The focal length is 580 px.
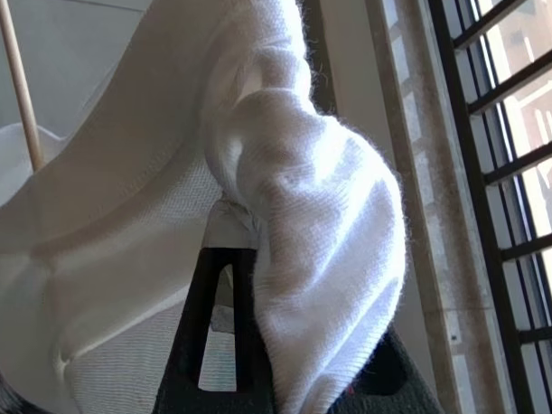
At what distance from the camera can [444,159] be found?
1.07 metres

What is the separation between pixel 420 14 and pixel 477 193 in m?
0.38

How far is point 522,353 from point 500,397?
0.08 metres

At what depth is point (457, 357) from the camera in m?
0.93

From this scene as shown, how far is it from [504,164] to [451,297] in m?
0.25

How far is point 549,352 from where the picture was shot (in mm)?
918

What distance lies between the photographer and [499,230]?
100.6 centimetres

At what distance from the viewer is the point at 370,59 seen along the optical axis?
46.00 inches

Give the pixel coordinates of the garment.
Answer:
(146, 204)

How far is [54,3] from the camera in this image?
1.22m

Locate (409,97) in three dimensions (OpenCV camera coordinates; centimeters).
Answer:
(24.4, -20.1, 111.8)

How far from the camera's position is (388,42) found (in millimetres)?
1163

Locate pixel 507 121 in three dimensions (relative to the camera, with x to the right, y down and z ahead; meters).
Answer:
(0.390, -0.143, 1.038)

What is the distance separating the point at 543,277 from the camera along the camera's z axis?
3.132 feet

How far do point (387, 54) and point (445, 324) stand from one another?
1.712 feet
